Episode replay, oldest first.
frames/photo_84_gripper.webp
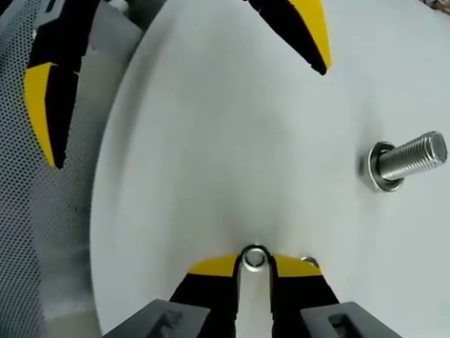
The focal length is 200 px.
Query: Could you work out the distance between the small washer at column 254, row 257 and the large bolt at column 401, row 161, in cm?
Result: 10.9 centimetres
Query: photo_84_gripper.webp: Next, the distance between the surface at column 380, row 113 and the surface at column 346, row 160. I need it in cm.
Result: 5.9 centimetres
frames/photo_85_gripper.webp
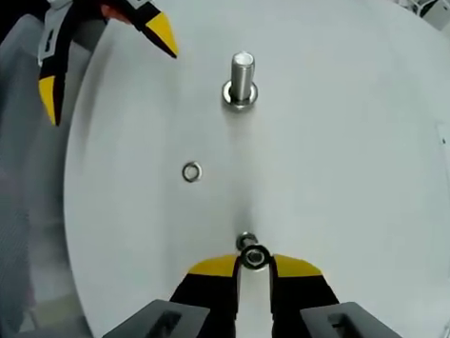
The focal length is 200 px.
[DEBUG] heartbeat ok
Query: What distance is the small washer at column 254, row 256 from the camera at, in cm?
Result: 12.7 centimetres
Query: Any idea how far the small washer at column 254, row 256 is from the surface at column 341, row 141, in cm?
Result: 16.1 centimetres
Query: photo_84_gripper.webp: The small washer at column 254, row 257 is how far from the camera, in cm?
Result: 12.2 centimetres
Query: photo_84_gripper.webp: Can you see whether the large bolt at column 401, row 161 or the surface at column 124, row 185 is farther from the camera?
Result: the surface at column 124, row 185
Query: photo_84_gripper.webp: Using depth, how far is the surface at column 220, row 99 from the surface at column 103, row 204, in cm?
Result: 12.8 centimetres
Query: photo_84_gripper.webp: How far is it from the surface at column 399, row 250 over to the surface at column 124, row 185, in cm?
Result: 22.7 centimetres
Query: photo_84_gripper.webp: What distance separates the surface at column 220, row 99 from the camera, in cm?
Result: 14.8 centimetres
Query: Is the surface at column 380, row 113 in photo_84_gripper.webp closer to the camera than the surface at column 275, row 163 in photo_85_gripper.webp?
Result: yes
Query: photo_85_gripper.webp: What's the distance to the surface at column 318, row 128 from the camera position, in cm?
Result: 20.4 centimetres
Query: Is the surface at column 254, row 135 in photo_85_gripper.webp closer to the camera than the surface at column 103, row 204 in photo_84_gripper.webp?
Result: no
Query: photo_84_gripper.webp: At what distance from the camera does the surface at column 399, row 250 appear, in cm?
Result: 10.6 centimetres
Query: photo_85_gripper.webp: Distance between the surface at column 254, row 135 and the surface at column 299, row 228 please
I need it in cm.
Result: 10.5 centimetres
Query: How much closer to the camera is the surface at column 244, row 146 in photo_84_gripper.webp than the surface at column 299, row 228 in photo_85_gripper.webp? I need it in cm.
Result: 4.4 centimetres
